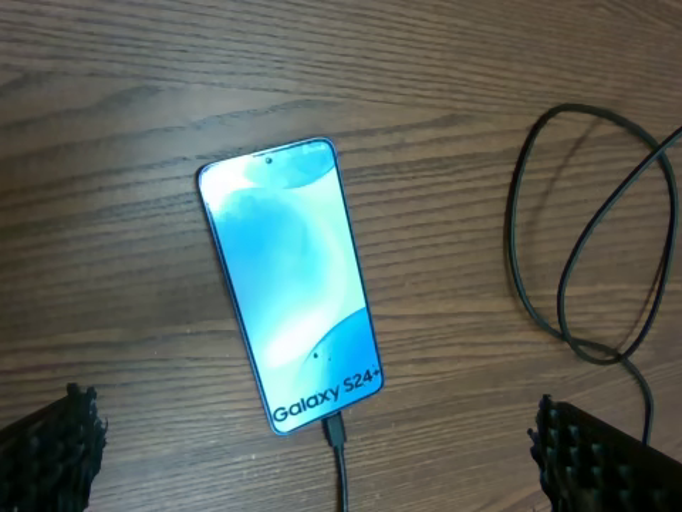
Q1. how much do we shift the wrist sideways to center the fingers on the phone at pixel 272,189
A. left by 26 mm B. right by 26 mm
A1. A

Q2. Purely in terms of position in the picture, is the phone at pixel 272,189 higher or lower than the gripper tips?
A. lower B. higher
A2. B

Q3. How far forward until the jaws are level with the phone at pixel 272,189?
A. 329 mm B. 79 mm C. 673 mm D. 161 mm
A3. D

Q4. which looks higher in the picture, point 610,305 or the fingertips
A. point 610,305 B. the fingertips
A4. A

